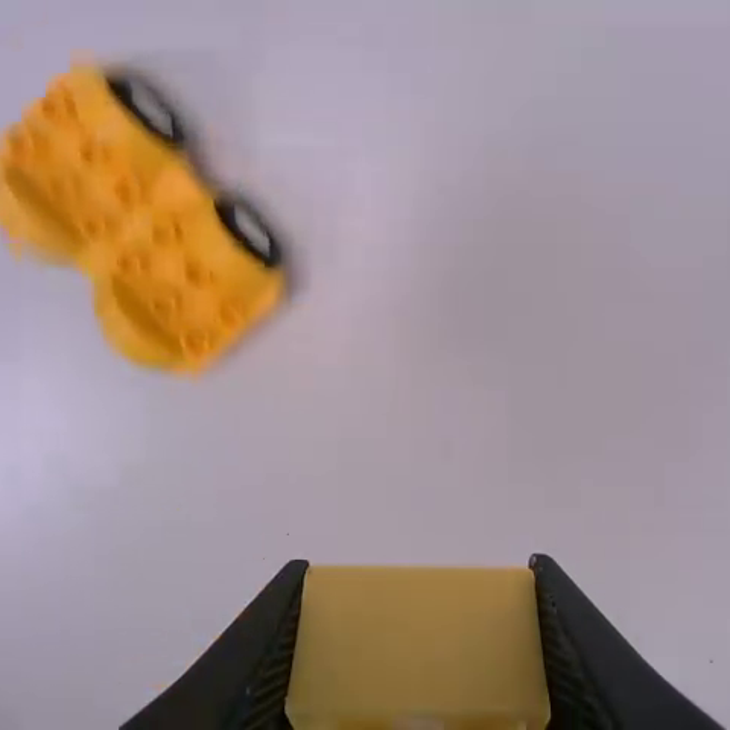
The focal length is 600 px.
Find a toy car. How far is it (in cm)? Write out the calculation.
Pixel: (98, 190)
Opposite edges: (29, 108), (243, 333)
Span in pixels = √((243 − 29)² + (333 − 108)²) = 311 px
Actual span ≈ 9.4 cm
Distance = focal length × actual span ÷ span in pixels = 600 × 9.4 ÷ 311 = 18.1 cm
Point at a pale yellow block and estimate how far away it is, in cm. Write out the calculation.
Pixel: (402, 647)
Opposite edges: (295, 648), (540, 648)
Span in pixels = 540 − 295 = 245 px
Actual span ≈ 3.1 cm
Distance = focal length × actual span ÷ span in pixels = 600 × 3.1 ÷ 245 = 7.6 cm
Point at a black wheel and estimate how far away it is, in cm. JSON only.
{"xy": [142, 99], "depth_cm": 19.2}
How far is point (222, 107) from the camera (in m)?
0.198
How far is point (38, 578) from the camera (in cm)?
25.9
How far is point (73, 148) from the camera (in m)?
0.184
